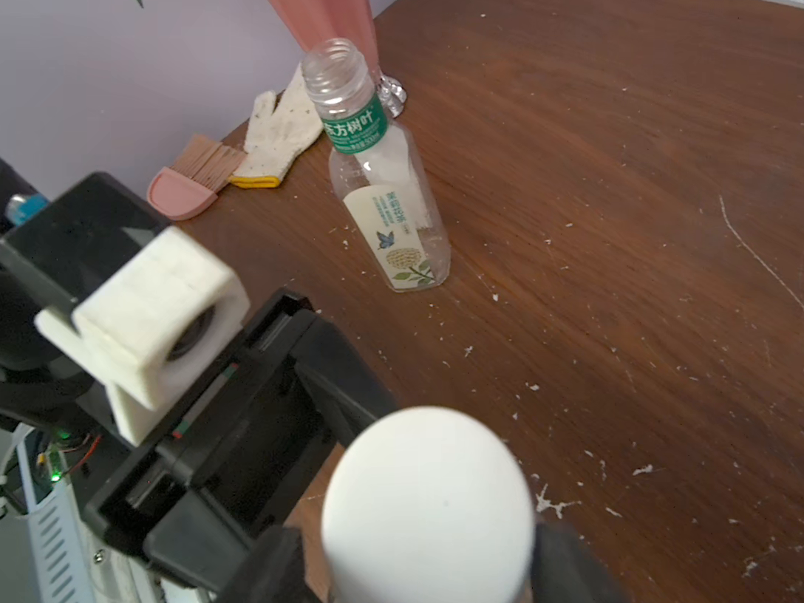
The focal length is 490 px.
1. Should I tell someone to clear more table space for the labelled bottle at (378, 172) than for the white bottle cap at (427, 511)?
Yes
2. Towing the white bottle cap at (427, 511) and the labelled bottle at (378, 172) away from the lens together, is the white bottle cap at (427, 511) the trailing one?
Yes
3. If a second camera were placed far out along the first camera's view direction, facing back at it, which object would it see as more distant, the white bottle cap at (427, 511) or the labelled bottle at (378, 172)?
The white bottle cap
